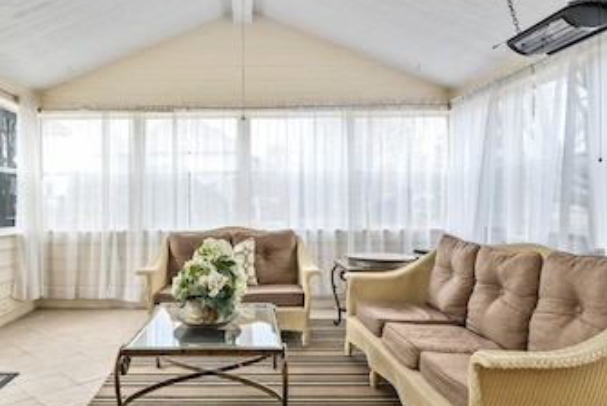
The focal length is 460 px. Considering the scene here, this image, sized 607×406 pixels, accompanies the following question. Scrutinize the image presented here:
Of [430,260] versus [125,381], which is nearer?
[125,381]

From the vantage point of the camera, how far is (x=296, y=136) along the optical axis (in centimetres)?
525

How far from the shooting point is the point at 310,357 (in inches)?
139

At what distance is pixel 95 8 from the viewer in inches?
151

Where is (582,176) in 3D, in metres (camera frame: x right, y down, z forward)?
(1.90, -0.17, 3.48)

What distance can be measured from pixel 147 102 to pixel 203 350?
3.67 meters

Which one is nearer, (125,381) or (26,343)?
(125,381)

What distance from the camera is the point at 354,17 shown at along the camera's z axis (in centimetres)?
460

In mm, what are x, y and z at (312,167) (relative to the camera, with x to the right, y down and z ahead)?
(61, -386, 5242)

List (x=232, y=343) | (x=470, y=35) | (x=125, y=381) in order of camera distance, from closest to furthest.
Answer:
(x=232, y=343), (x=125, y=381), (x=470, y=35)

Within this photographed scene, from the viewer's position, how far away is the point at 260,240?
4.39m

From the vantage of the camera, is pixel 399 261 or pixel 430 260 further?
pixel 399 261

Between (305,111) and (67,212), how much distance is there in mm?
2919

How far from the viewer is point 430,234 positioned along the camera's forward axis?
540 centimetres

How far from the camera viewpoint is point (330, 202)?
5.27 m

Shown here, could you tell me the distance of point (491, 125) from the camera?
453 centimetres

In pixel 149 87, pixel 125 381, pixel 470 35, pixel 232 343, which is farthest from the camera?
pixel 149 87

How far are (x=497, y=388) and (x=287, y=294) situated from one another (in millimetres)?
2158

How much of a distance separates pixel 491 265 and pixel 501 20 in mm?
2051

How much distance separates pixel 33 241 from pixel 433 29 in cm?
446

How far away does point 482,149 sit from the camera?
4628mm

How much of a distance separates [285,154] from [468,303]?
2.82 metres

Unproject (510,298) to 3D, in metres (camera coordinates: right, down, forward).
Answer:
(1.08, 0.52, 2.61)
